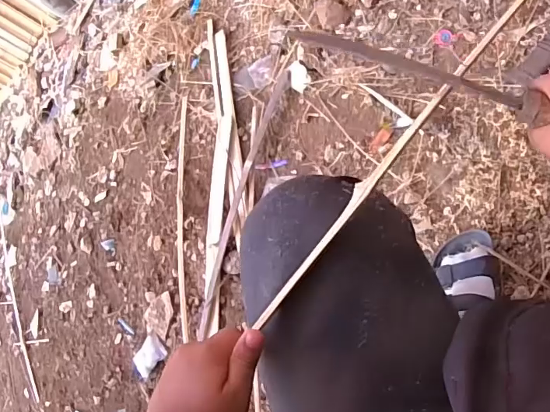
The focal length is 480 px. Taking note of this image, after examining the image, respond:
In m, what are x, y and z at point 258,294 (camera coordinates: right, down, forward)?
(-0.016, 0.079, 0.432)

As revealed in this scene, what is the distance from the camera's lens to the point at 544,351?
0.268 m

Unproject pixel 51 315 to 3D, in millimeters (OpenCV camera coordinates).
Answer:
(-647, 281, 1214)

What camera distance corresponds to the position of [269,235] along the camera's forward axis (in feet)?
1.437

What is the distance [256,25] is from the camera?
1.090 meters

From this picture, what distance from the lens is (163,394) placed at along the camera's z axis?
14.00 inches

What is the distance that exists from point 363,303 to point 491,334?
12.2 cm

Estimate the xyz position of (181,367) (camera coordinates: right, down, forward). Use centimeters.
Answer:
(-8.4, 13.0, 38.1)

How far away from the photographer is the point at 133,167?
46.40 inches

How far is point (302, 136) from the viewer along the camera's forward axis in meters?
0.949

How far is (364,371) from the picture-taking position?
0.388 m

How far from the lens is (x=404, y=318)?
0.392 metres

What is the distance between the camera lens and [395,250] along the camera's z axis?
16.39 inches
